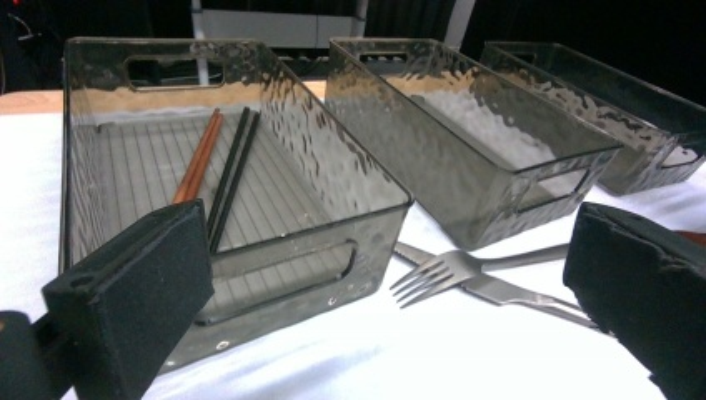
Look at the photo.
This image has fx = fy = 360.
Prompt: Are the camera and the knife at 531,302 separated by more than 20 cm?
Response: yes

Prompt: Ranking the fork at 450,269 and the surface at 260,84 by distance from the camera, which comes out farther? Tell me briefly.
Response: The surface at 260,84 is more distant.

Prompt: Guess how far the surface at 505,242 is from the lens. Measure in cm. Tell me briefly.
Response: Somewhere near 29.6 cm.

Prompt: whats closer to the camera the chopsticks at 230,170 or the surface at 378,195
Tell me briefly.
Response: Going with the surface at 378,195.

